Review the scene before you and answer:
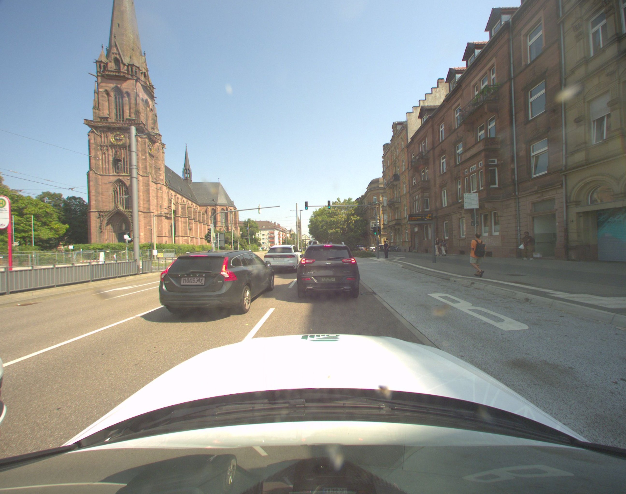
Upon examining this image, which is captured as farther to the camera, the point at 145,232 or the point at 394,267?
the point at 145,232

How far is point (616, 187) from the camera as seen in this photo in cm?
1054

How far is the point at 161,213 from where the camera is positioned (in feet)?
215

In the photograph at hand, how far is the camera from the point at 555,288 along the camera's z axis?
238 inches

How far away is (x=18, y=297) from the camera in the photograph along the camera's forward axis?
825cm

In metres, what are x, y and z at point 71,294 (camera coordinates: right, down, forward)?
(-10.05, 1.98, 9.56)

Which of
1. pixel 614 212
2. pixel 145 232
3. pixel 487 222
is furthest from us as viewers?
pixel 145 232

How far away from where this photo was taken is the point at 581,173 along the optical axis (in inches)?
470

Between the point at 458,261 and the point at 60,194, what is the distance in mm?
93331

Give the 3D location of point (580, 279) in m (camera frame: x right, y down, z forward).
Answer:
(8.59, 1.09, 7.65)

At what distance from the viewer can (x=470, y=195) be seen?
15.6m

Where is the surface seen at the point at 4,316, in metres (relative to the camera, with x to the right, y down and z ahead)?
(-8.35, 1.86, 6.26)

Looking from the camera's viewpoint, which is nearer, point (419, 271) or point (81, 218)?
point (419, 271)

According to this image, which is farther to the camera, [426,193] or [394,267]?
[426,193]

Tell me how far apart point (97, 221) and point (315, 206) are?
60464 mm

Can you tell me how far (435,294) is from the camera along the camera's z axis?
267 inches

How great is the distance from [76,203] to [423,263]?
94937 mm

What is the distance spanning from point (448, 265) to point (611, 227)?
24.0 feet

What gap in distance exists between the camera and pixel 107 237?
56.8 metres

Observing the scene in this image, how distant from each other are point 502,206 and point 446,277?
39.3 feet

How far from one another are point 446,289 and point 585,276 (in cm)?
524

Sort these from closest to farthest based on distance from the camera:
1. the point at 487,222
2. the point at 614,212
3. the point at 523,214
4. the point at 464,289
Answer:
the point at 464,289, the point at 614,212, the point at 523,214, the point at 487,222

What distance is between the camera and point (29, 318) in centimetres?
580
